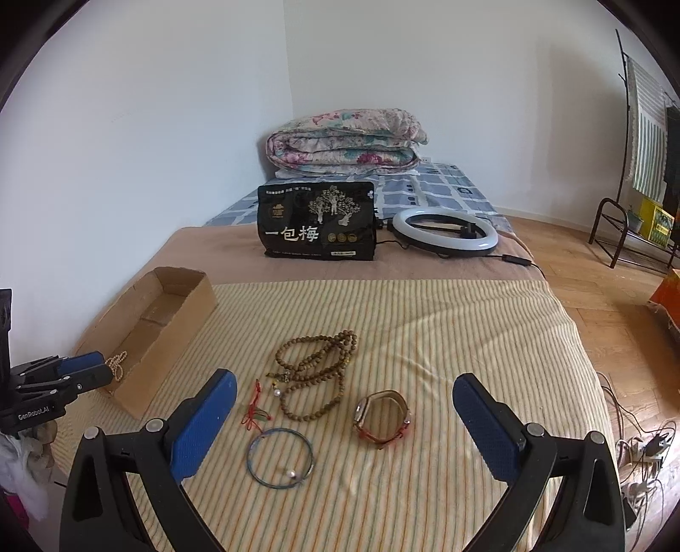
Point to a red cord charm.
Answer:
[255, 410]

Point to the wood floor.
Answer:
[591, 311]

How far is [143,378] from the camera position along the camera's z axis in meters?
0.250

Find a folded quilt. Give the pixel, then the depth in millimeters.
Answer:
(344, 142), 1041 millimeters

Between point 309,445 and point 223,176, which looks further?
point 223,176

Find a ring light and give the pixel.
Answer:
(444, 234)

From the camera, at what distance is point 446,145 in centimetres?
132.4

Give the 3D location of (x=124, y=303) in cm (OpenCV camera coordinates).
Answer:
(-40.0, 1.6, 35.8)

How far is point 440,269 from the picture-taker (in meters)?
0.458

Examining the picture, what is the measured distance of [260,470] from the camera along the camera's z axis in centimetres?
21.0

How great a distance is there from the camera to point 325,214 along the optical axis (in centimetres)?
47.4

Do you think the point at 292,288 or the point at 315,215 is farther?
the point at 315,215

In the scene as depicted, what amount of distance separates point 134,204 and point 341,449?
747mm

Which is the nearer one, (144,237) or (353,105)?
(144,237)

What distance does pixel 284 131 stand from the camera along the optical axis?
100.2 cm

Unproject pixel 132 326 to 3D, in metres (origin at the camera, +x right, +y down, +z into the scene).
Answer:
(-0.392, 0.058, 0.370)

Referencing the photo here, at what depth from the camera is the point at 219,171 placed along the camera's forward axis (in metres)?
0.848

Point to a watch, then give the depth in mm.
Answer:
(383, 418), 253 mm

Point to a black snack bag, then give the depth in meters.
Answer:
(317, 227), 0.486 meters

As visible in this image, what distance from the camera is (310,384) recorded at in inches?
11.29

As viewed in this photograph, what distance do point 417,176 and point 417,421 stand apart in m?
1.123

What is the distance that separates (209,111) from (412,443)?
3.629 ft

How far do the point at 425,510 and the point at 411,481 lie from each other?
35mm
